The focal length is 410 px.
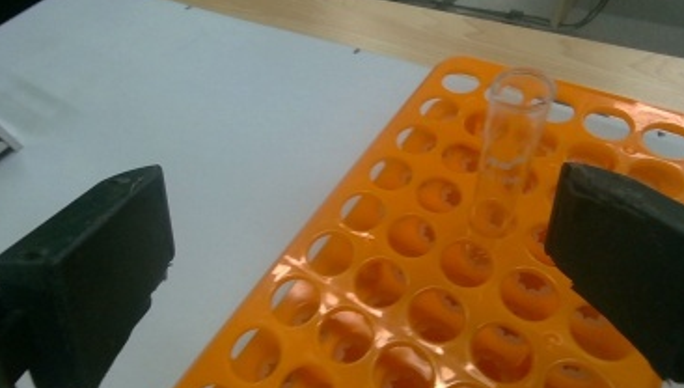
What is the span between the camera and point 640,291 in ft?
0.233

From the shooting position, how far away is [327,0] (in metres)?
0.399

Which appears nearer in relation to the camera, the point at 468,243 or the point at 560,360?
the point at 560,360

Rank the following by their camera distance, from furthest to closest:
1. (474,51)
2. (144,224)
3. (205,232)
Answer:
(474,51) > (205,232) > (144,224)

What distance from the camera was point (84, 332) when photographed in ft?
0.198

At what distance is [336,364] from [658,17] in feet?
5.405

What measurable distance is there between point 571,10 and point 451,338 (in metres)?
1.581

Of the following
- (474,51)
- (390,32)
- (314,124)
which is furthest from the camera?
(390,32)

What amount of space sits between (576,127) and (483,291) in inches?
3.57

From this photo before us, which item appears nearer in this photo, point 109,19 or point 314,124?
point 314,124

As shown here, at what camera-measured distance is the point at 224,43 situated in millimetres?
345

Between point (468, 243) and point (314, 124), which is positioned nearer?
point (468, 243)

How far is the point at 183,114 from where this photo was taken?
0.296 meters

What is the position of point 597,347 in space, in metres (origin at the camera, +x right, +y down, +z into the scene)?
(0.079, 0.048, 0.128)

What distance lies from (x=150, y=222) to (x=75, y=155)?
262 millimetres

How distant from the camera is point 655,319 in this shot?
0.069 meters

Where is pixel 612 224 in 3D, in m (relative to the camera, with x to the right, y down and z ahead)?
(0.048, 0.005, 0.074)

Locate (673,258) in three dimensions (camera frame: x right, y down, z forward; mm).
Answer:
(52, 10, 64)

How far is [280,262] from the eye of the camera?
15.9cm

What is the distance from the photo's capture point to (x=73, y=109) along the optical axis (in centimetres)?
31.9

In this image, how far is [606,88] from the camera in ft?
0.922

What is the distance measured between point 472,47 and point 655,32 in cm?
131.1

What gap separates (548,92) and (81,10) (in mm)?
496
